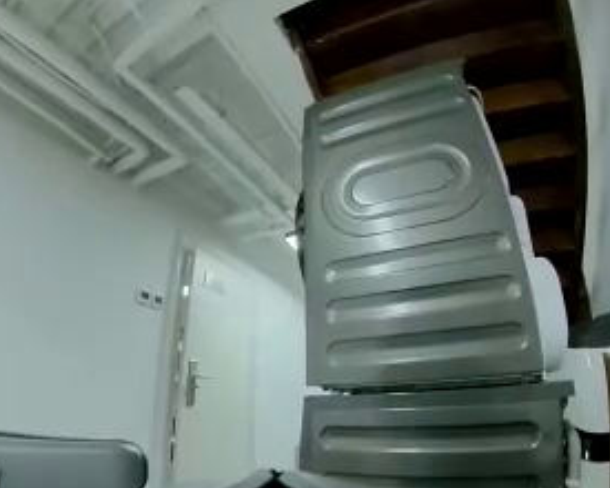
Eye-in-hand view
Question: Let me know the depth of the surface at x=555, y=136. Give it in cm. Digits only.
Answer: 126.6

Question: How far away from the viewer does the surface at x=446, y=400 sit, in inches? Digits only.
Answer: 18.2

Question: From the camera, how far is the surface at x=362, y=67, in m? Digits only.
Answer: 1.345

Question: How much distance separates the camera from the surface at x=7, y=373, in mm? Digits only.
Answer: 930

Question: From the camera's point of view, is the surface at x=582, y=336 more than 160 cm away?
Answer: no

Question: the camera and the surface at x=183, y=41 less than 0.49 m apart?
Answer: no

